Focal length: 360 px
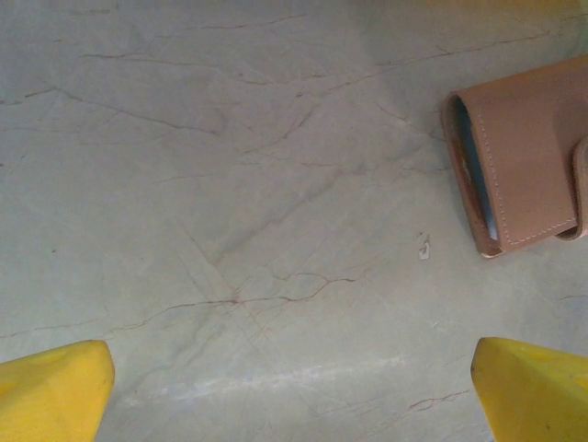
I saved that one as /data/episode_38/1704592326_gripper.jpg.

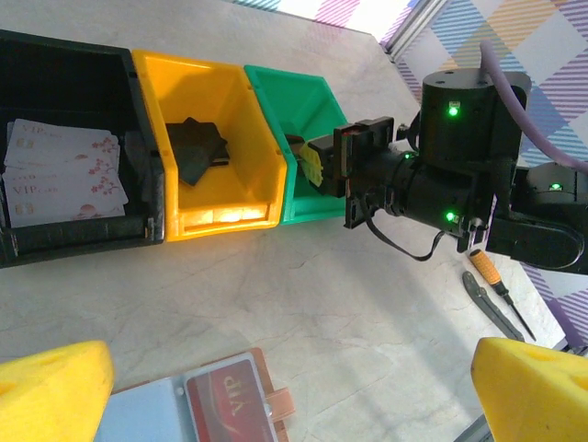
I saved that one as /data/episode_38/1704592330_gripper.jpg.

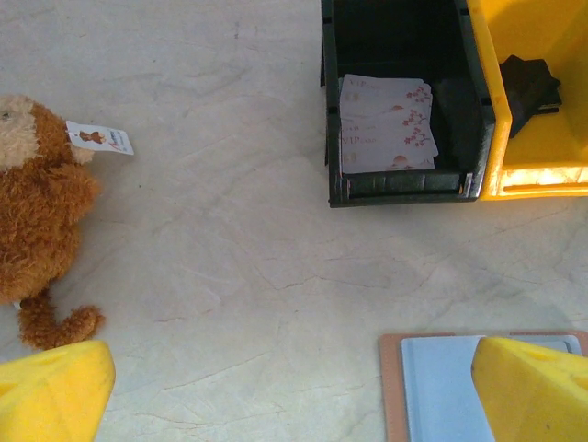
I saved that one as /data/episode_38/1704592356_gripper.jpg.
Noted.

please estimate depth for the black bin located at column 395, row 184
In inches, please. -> 11.3 inches
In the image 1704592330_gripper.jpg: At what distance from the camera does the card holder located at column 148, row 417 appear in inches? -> 10.2 inches
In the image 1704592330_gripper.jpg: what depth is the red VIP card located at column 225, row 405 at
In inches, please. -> 11.2 inches
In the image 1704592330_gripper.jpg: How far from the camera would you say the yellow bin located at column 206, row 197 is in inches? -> 15.2 inches
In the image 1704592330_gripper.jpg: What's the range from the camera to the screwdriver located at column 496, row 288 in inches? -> 21.7 inches
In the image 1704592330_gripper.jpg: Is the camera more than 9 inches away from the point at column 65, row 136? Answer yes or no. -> Yes
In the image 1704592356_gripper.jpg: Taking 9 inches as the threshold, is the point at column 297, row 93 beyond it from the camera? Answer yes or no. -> Yes
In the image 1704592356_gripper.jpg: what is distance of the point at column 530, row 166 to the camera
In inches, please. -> 10.9 inches
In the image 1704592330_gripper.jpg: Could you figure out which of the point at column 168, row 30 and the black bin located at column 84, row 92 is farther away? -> The point at column 168, row 30
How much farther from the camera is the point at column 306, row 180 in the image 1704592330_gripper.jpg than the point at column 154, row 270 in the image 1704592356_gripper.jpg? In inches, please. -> 5.2 inches
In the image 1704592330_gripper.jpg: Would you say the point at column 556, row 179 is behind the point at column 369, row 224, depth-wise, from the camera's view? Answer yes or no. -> No
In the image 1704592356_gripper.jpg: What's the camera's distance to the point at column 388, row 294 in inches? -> 11.7 inches
